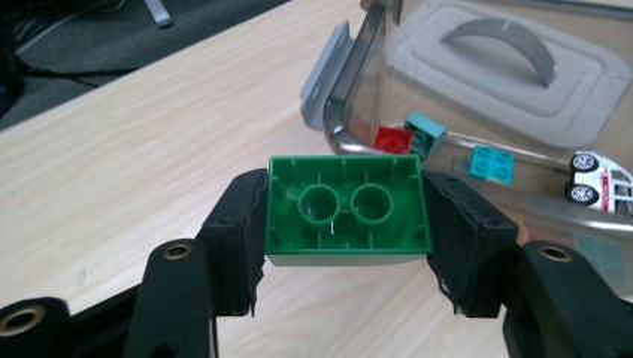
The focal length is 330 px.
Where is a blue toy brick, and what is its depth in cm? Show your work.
Pixel: (491, 160)
Opposite edges: (470, 159), (512, 168)
Apparent size = √((512 − 470)² + (168 − 159)²) = 43 px
Actual size ≈ 3.4 cm
Distance = focal length × actual size / apparent size = 330 × 3.4 / 43 = 26.1 cm
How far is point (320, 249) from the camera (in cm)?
8.3
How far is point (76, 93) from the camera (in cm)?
131.1
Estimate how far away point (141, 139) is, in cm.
33.9
